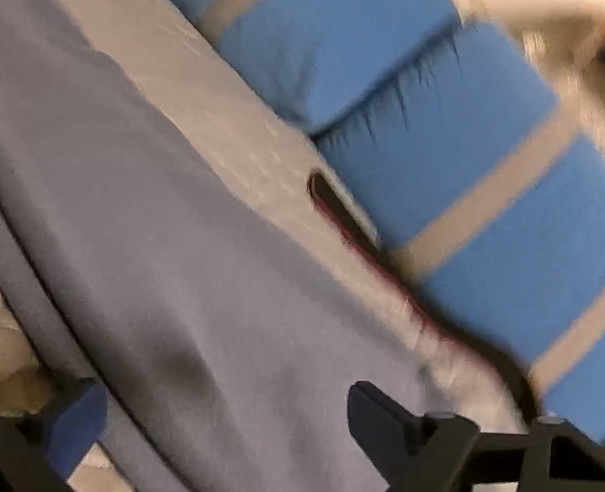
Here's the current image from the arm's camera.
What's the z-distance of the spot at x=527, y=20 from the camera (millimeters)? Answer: 859 mm
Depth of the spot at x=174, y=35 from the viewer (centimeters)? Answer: 56.6 cm
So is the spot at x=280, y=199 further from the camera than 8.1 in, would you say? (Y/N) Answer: Y
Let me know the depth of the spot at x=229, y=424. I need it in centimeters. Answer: 20.1 cm
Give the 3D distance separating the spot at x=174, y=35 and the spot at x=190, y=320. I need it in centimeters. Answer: 46.1 cm
